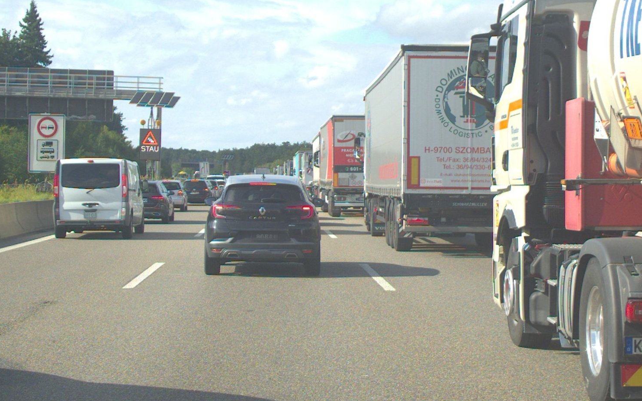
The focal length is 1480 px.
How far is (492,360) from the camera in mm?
12527

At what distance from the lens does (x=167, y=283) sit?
20996 millimetres

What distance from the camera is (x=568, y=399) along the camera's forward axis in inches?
399

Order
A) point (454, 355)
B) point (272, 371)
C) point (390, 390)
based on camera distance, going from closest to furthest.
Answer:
point (390, 390)
point (272, 371)
point (454, 355)

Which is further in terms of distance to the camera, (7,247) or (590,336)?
(7,247)

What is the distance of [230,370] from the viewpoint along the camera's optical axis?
11474 mm

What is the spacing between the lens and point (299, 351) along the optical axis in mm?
12790

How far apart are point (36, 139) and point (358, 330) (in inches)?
1486

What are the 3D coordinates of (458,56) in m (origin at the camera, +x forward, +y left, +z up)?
(27.97, -2.59, 2.71)

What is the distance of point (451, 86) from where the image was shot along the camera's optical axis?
27904 mm

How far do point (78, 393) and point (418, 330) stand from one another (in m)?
5.29

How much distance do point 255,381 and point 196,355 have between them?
1.46 meters

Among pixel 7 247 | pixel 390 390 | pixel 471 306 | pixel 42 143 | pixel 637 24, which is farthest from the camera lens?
pixel 42 143

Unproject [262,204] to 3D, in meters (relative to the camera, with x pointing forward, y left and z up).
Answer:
(22.16, 0.88, -0.06)

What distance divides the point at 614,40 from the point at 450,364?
3101 mm

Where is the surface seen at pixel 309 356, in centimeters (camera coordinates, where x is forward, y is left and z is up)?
(1266, 10, -133)

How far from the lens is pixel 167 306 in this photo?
56.5 feet

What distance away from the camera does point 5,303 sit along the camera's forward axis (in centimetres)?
1750

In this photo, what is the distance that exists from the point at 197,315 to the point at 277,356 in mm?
3802

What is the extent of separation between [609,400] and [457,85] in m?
18.8

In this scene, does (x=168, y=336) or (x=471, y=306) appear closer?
(x=168, y=336)

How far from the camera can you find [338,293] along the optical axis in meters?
19.4
